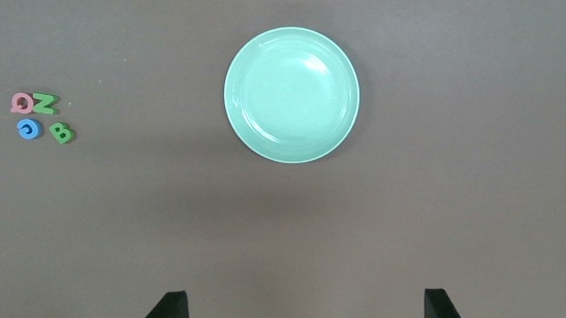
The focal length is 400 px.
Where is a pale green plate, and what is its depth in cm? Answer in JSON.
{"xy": [292, 96], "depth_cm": 60.5}
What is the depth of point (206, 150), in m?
0.62
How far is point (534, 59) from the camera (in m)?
0.59
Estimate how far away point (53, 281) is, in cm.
67.0
